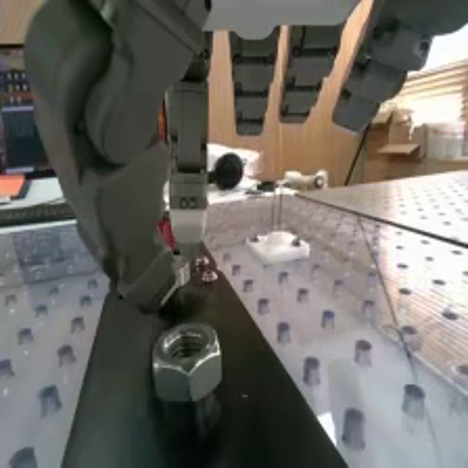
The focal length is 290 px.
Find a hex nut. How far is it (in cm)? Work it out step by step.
Pixel: (191, 370)
Edge pixels: (153, 363), (220, 363)
Apparent size = 220 - 153 = 67 px
True size ≈ 1.8 cm
Distance from the camera = focal length · true size / apparent size = 290 · 1.8 / 67 = 7.8 cm
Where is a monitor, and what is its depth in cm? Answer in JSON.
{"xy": [21, 149], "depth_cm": 91.6}
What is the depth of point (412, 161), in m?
2.609
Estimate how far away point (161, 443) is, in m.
0.076
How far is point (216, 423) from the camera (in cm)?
8.1
